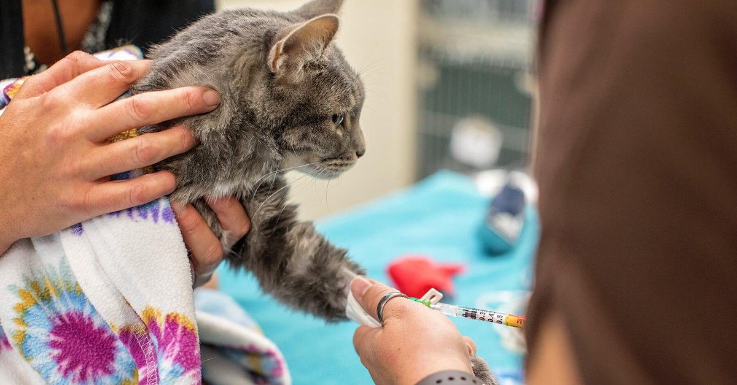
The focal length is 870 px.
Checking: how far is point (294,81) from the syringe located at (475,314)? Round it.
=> 9 inches
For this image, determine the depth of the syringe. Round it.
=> 26 inches
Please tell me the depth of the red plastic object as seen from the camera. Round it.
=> 32 inches
